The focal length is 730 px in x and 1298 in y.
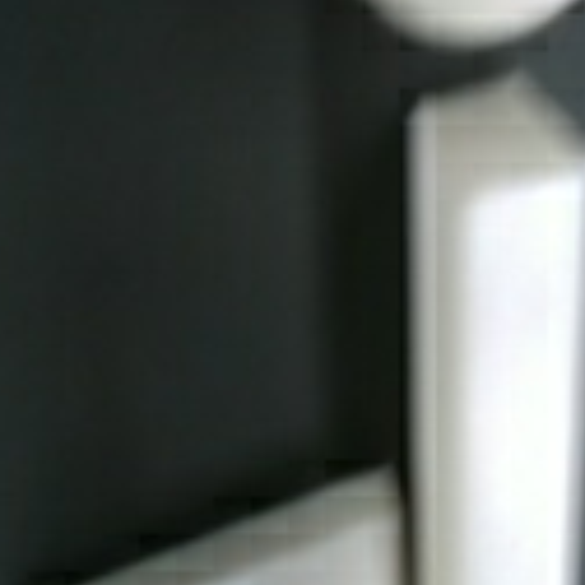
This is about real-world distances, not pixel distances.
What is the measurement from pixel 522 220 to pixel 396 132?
0.03 m

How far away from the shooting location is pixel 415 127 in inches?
5.60

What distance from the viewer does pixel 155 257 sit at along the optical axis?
14.4cm

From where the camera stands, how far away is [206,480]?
15.7 cm

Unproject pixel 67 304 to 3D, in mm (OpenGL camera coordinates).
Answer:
(-45, -1, -144)

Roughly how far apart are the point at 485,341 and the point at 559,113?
4.3 centimetres

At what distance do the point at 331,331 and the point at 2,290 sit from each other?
66 millimetres

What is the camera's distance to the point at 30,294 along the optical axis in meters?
0.14

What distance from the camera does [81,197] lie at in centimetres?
13.9

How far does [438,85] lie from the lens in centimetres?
14.4

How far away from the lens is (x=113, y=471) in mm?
153

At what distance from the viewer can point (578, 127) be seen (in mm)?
151

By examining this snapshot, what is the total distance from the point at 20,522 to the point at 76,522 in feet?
0.04

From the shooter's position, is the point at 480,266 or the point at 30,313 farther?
the point at 30,313

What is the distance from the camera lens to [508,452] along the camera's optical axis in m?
0.13

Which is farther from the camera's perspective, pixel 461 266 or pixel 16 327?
pixel 16 327

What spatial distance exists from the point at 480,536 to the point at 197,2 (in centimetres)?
7.4

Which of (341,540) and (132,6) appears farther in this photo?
(341,540)

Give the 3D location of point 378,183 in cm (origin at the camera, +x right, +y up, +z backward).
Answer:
(1.7, 1.2, -14.7)

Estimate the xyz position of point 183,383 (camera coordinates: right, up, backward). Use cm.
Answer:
(-2.3, -1.1, -15.1)
